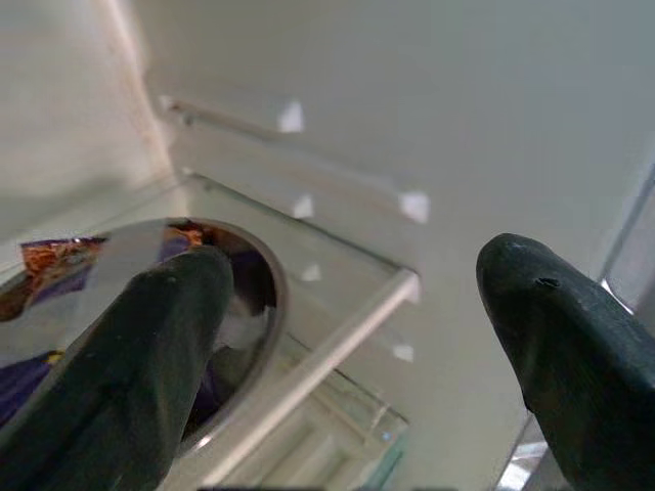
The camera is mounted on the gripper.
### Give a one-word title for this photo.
Refrigerator

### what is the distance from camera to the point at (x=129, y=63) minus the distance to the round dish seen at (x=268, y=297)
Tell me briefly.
Around 121mm deeper.

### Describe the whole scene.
The view looks into a pale, white-walled compartment that appears to be the inside of a fridge, with a shelf and moulded shelf supports along the wall. A round metal container holding purple and orange-brown packets sits on the shelf at the left. Two dark gripper fingers reach in from the lower corners.

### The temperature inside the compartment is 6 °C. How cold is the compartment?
6 °C

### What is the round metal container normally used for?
It is normally used for holding food or other small items.

